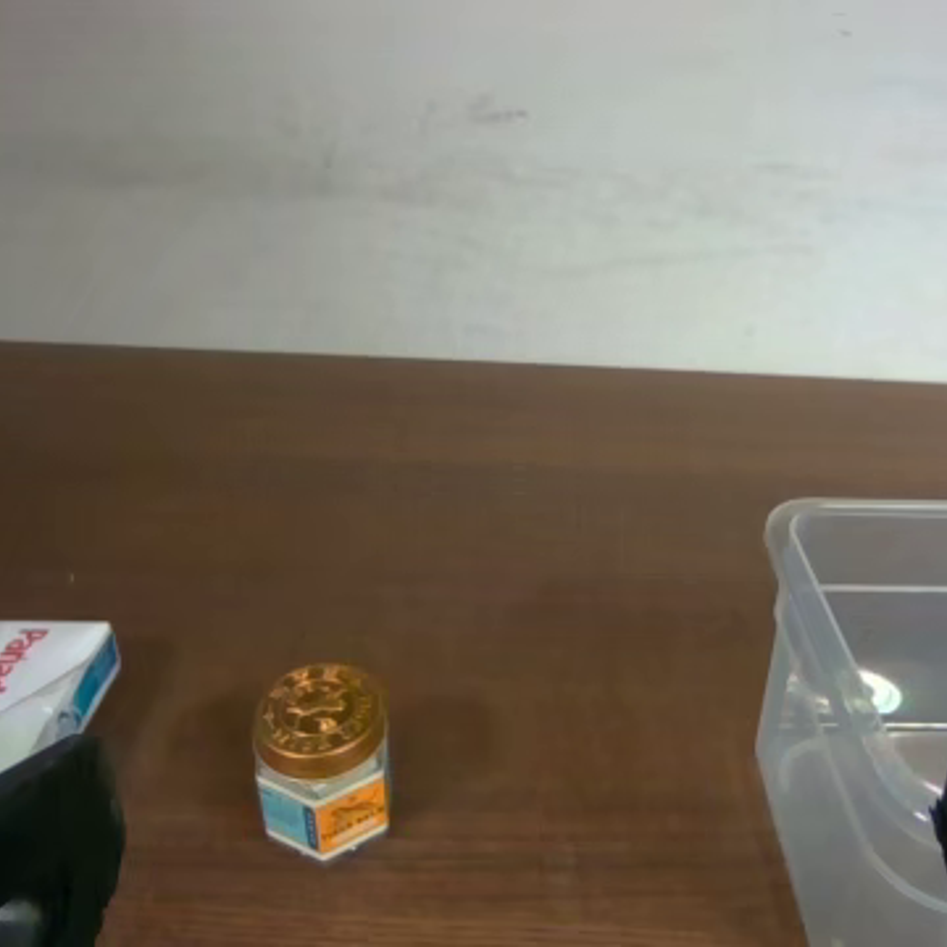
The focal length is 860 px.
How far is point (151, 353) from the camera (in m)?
0.621
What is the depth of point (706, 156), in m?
0.561
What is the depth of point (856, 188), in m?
0.568
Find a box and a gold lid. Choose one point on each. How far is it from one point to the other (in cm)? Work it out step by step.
Box: pixel (14, 698), depth: about 28.2 cm
Gold lid: pixel (316, 735), depth: about 25.4 cm
Offset across the image: about 10.9 cm
Depth offset = 28.2 - 25.4 = 2.8 cm
Straight-line distance = sqrt(offset across the image^2 + depth offset^2) = sqrt(10.9^2 + 2.8^2) = 11.3 cm
